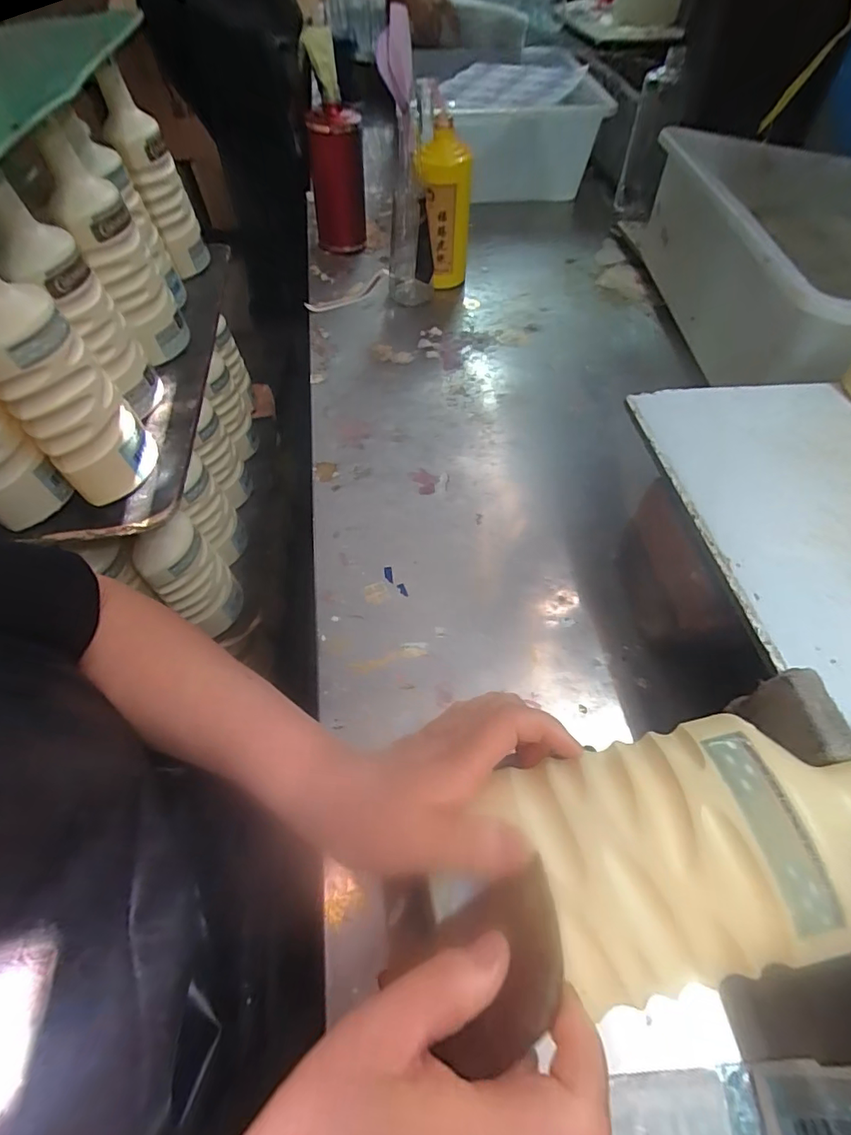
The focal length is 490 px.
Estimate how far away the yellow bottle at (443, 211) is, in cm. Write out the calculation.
Edge pixels: (436, 116), (461, 286)
Actual span ~ 23.8 cm
Span in pixels = sqrt((461 - 436)**2 + (286 - 116)**2) = 172 px
Distance from the camera = focal length * actual span / span in pixels = 490 * 23.8 / 172 = 67.8 cm
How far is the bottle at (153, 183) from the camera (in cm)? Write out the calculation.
Edge pixels: (98, 71), (206, 269)
Actual span ~ 28.5 cm
Span in pixels = sqrt((206 - 98)**2 + (269 - 71)**2) = 226 px
Distance from the camera = focal length * actual span / span in pixels = 490 * 28.5 / 226 = 61.8 cm
